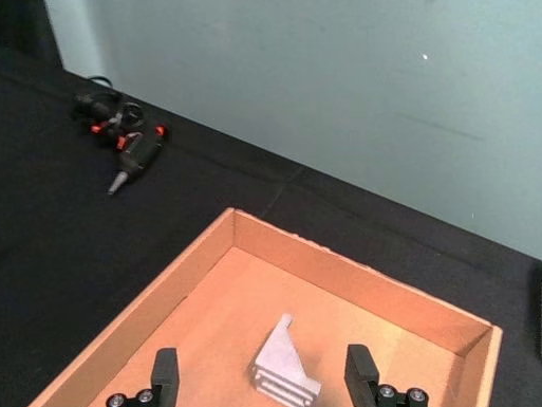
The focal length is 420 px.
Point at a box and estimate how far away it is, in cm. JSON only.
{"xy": [213, 304], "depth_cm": 30.9}
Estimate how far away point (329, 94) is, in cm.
68.3
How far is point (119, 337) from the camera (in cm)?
25.6
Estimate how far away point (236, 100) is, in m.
0.812
